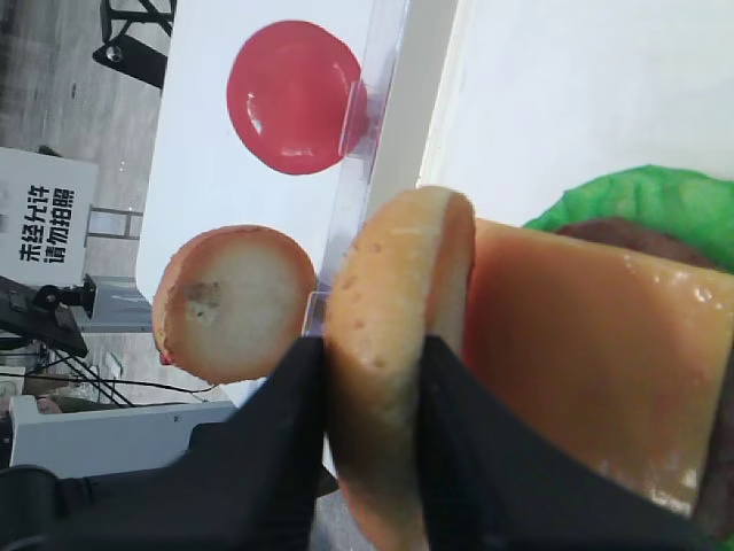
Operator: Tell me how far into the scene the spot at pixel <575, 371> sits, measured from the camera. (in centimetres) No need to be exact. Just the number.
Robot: 15
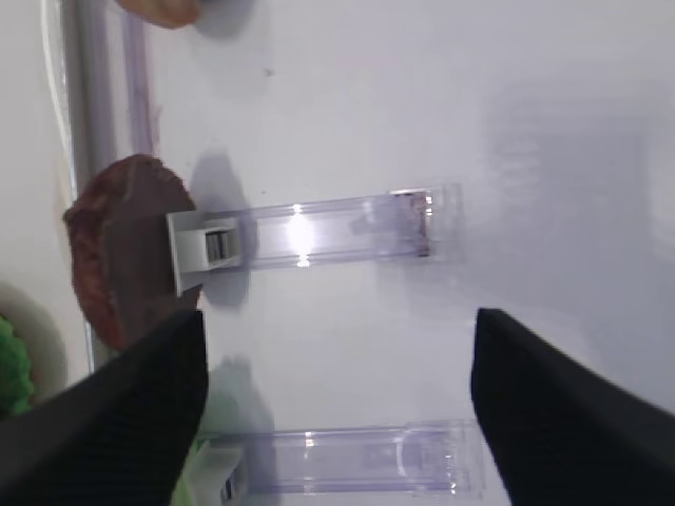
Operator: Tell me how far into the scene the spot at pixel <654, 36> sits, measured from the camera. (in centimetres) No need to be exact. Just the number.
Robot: 25
